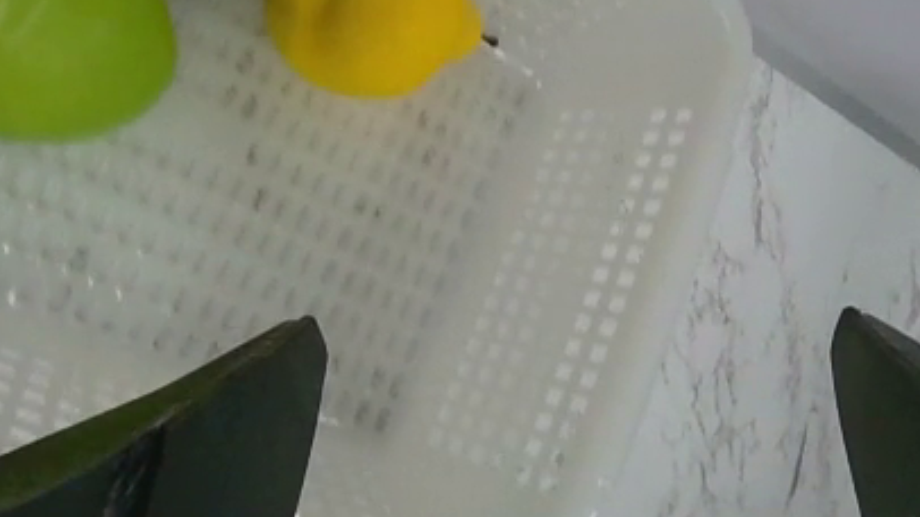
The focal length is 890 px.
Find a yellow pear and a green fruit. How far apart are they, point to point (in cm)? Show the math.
Yellow pear: pixel (372, 12), depth ≈ 31.3 cm
Green fruit: pixel (30, 12), depth ≈ 24.3 cm
Difference in the image plane ≈ 8.0 cm
Depth difference = 31.3 − 24.3 = 7.0 cm
Total distance = √(difference in the image plane² + depth difference²) = √(8.0² + 7.0²) = 10.6 cm
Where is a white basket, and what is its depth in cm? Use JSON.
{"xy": [488, 239], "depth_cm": 40.9}
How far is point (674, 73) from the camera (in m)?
0.36
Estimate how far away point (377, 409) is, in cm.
38.3
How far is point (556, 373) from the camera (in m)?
0.35
